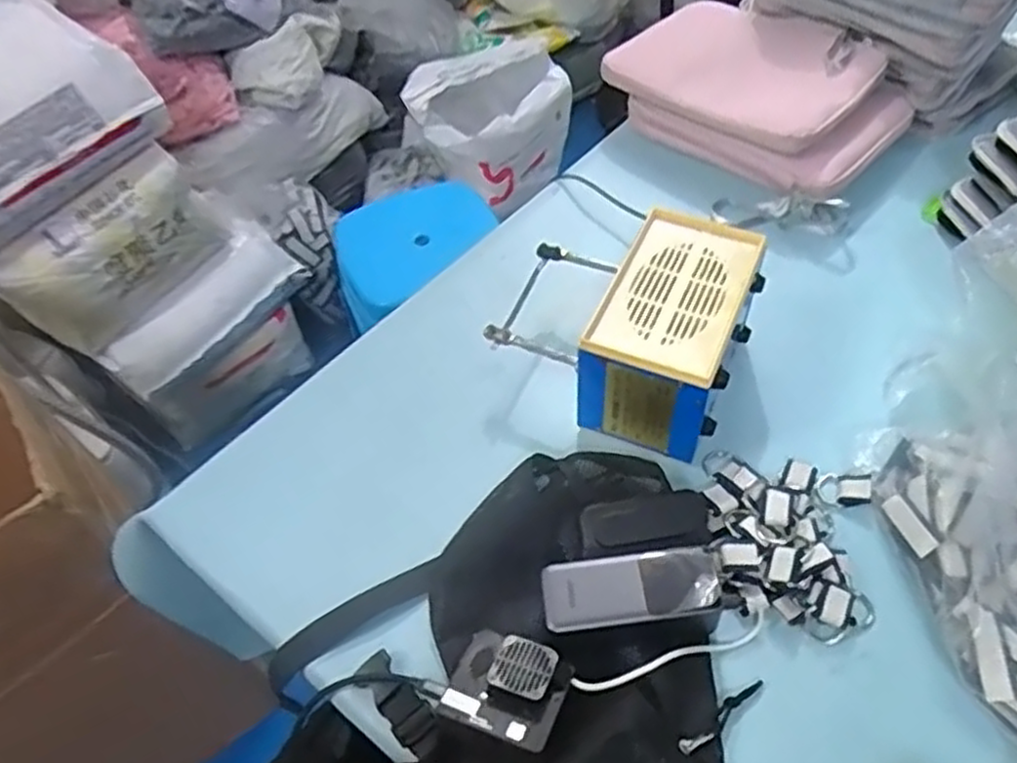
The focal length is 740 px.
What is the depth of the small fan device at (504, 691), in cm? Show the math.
Opposite edges: (456, 665), (560, 709)
True size ≈ 7.7 cm
Size in pixels = √((560 − 456)² + (709 − 665)²) = 113 px
Depth = focal length × true size ÷ size in pixels = 740 × 7.7 ÷ 113 = 50.4 cm
